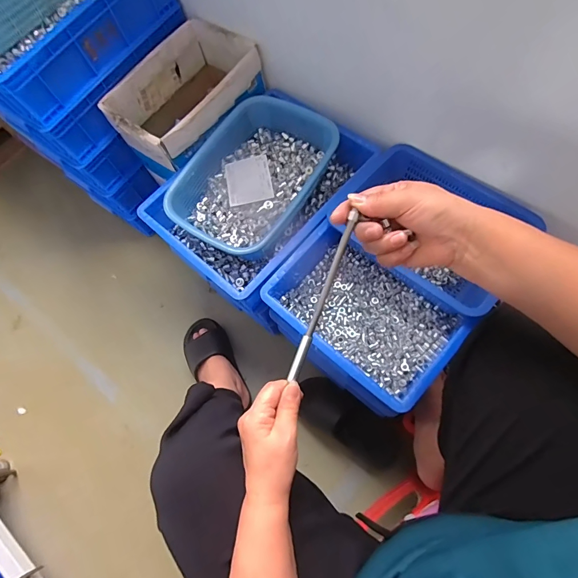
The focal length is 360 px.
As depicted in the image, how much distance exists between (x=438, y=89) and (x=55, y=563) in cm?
123.9

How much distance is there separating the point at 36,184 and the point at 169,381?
2.695 feet

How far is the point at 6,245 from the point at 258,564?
4.073 ft

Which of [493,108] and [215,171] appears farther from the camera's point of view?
[215,171]

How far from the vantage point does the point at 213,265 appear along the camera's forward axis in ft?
2.427

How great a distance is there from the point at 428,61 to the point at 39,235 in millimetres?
1191

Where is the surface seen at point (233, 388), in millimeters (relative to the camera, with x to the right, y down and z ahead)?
(-114, 204, 729)

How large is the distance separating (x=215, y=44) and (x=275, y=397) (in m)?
0.788

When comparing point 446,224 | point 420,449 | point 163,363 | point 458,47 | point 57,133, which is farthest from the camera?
point 163,363

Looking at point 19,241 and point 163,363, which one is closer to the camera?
point 163,363

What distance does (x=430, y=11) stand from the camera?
51.9cm

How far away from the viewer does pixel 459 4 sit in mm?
484

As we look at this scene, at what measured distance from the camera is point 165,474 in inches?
15.86

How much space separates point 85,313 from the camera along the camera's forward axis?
1.025m

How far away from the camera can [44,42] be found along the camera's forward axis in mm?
628

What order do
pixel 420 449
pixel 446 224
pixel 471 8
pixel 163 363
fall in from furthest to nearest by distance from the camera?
pixel 163 363 → pixel 420 449 → pixel 471 8 → pixel 446 224

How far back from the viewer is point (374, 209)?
1.140 ft

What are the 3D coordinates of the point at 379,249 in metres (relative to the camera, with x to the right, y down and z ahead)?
(0.090, -0.039, 0.356)

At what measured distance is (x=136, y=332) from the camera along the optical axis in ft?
3.305

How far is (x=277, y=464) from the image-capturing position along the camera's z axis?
35.9cm

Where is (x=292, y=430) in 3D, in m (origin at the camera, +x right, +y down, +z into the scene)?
(0.003, 0.150, 0.378)

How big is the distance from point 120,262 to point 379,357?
2.725ft

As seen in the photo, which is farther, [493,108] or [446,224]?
[493,108]
